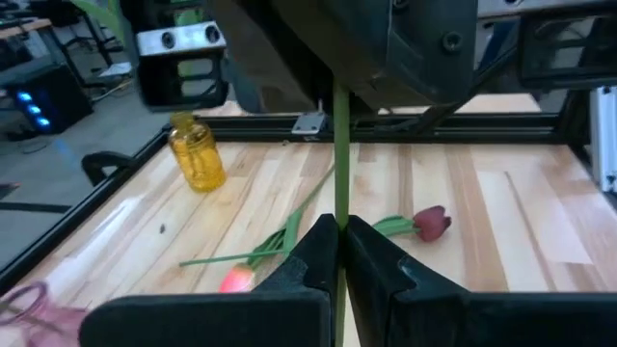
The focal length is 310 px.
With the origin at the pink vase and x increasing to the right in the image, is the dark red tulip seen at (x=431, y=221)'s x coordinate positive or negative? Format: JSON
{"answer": "positive"}
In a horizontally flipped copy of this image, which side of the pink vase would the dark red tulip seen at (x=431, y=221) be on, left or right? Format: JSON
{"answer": "left"}
